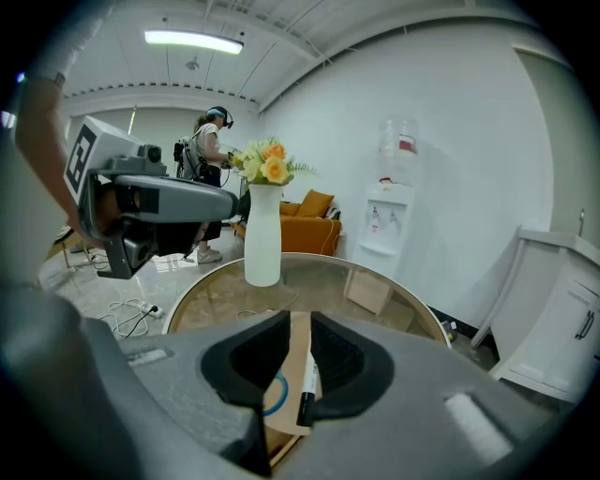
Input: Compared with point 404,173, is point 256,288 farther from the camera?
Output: No.
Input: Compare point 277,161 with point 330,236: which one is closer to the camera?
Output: point 277,161
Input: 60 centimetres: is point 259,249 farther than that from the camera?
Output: No.
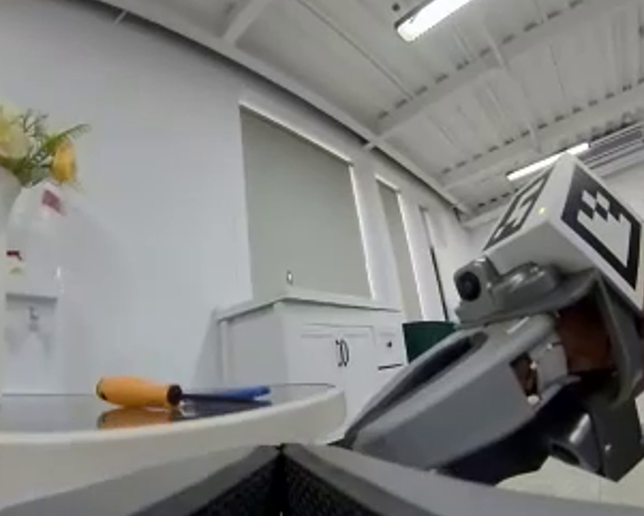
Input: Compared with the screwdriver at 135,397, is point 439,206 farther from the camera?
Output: Yes.
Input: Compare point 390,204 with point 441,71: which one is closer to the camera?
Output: point 441,71
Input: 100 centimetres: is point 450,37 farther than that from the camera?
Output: Yes.
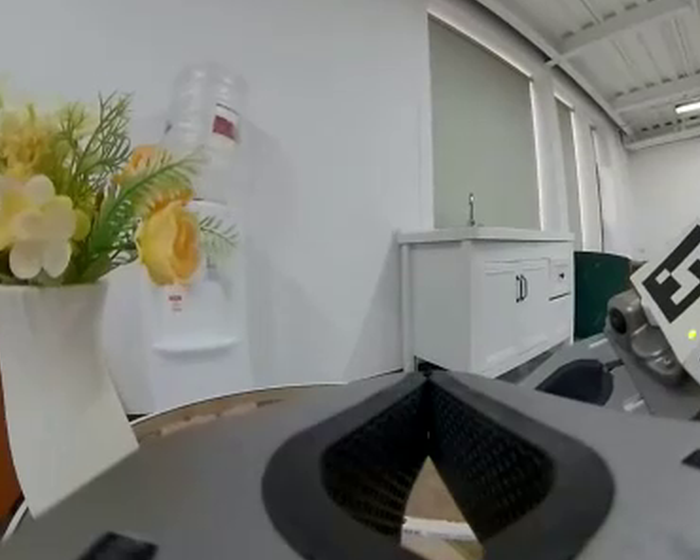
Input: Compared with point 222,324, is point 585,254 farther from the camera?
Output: Yes.
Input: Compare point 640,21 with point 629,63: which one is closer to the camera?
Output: point 640,21
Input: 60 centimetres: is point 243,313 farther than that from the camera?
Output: Yes.
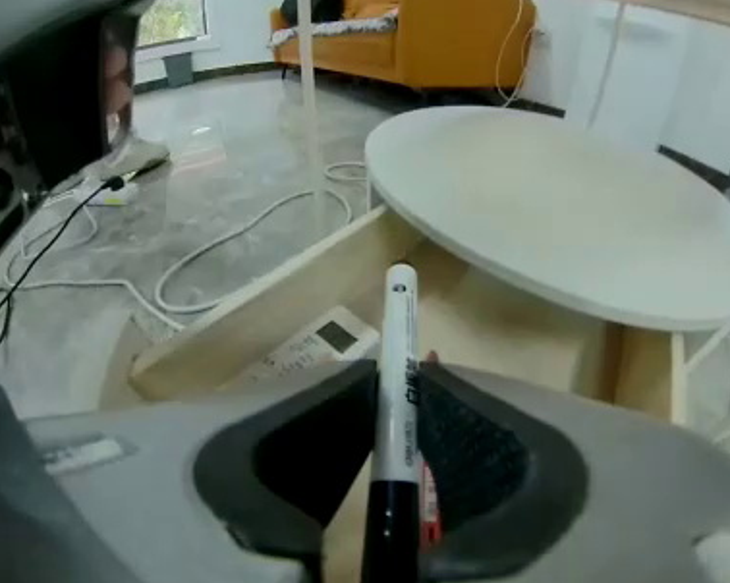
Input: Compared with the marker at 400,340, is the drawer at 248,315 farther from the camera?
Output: Yes.
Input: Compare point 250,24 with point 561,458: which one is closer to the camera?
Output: point 561,458
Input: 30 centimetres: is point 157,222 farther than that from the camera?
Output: Yes.
